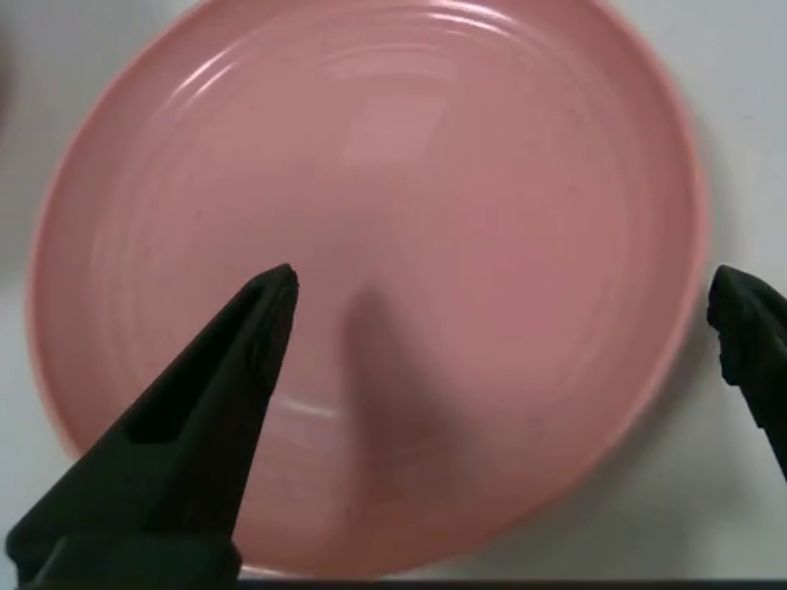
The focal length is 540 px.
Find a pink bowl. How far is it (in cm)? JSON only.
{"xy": [427, 148], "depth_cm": 15.8}
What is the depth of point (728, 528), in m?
0.118
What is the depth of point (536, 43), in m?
0.153
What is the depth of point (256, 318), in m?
0.102
